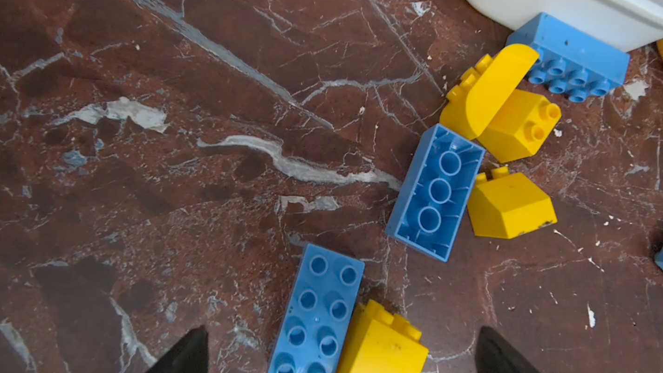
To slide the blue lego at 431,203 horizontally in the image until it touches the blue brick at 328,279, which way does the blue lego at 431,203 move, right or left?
Left
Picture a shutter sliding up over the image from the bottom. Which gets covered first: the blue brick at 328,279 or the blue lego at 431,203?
The blue brick
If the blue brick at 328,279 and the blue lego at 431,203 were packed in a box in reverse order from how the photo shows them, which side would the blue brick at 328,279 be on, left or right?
Right
